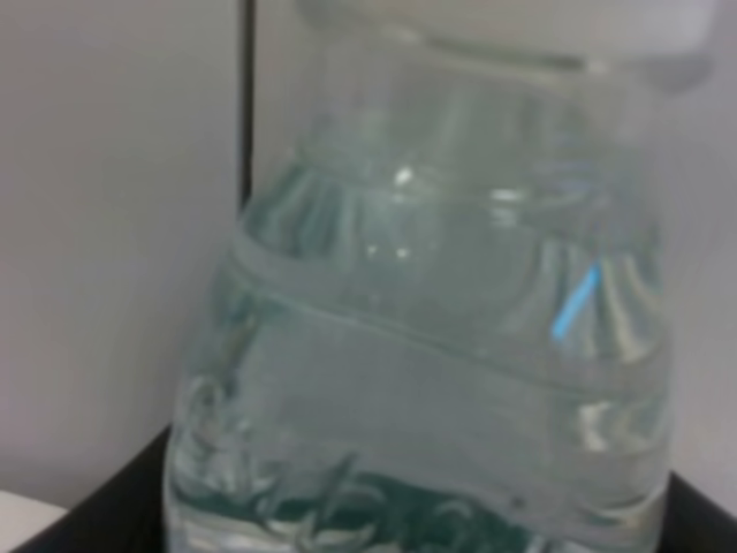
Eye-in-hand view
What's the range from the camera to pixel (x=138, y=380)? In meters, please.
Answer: 0.23 meters.
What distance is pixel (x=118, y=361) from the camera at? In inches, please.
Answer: 9 inches.
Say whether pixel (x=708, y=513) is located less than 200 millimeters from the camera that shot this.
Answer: Yes.
